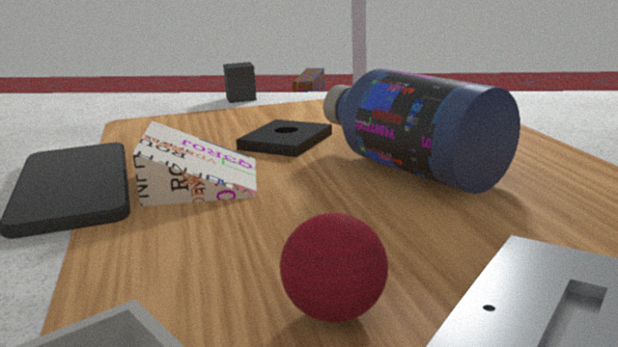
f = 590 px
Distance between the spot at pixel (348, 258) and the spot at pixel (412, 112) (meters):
0.157 m
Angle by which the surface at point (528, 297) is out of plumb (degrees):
90°
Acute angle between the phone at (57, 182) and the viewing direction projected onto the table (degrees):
17°
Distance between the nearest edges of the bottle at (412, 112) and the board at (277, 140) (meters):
0.017 m
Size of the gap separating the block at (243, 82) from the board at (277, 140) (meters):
0.116 m
